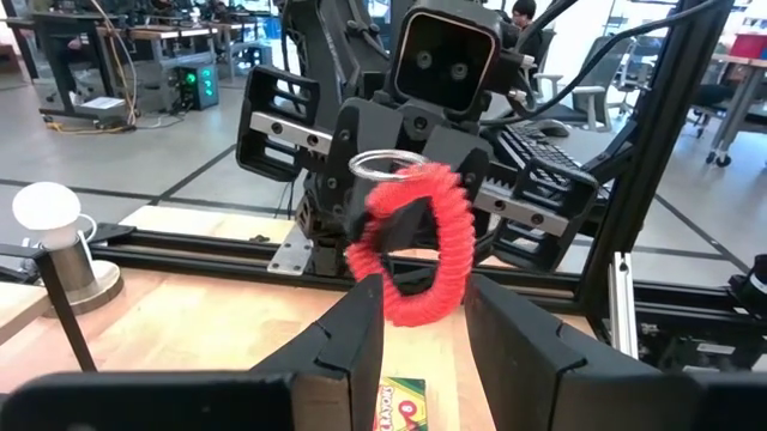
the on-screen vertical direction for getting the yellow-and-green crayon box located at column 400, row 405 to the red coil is up
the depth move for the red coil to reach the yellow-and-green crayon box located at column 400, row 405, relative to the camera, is farther
